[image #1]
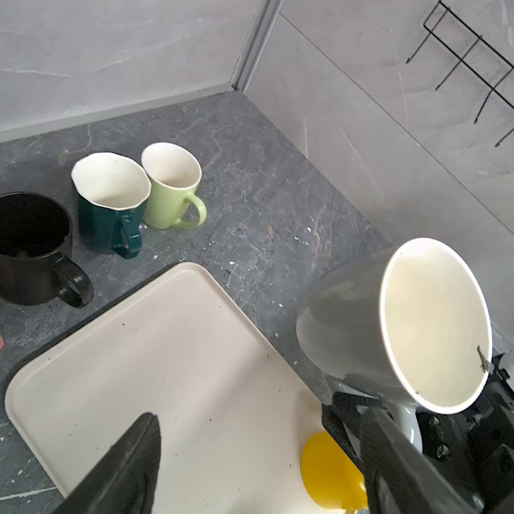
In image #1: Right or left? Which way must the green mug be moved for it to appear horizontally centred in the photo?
Right.

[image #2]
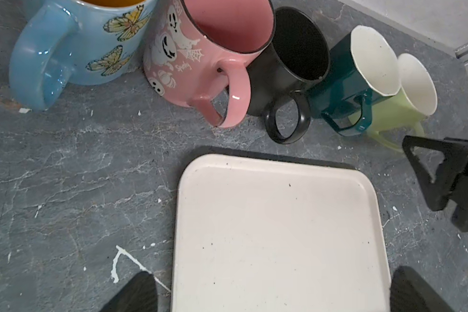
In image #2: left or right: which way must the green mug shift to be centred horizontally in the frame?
Left.

